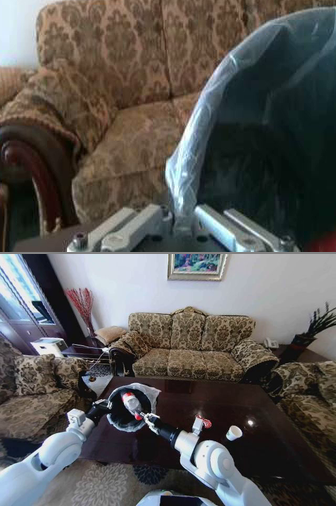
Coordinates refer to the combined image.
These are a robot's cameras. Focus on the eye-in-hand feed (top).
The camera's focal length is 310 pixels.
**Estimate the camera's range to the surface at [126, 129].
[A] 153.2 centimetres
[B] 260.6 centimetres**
A

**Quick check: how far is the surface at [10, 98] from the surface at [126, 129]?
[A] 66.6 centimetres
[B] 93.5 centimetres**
A

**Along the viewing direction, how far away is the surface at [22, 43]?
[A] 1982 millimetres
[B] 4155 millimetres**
A

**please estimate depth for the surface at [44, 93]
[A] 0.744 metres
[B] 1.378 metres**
B

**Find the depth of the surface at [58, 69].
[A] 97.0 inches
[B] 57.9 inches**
B

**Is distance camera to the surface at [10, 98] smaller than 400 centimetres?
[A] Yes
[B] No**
A

